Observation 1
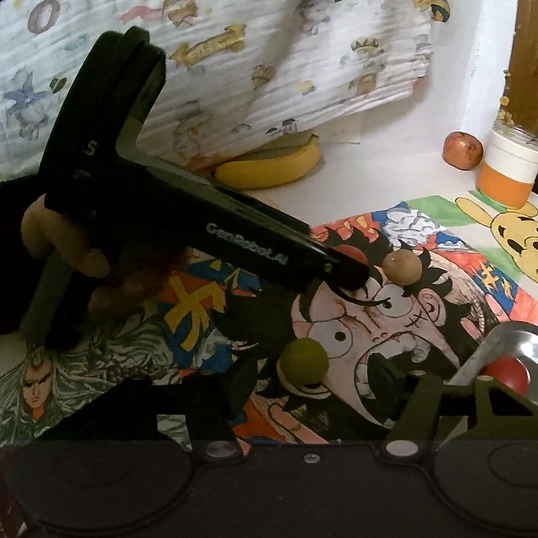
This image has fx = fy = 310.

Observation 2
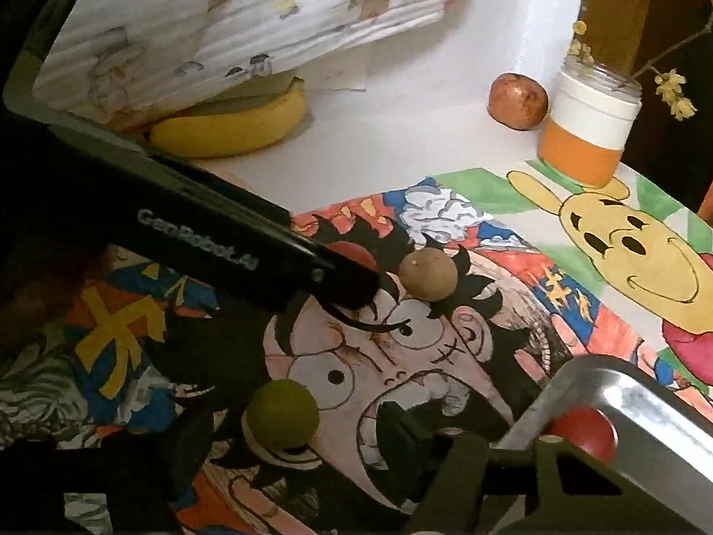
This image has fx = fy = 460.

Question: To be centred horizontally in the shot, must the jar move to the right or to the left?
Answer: left

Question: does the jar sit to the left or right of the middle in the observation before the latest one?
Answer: right

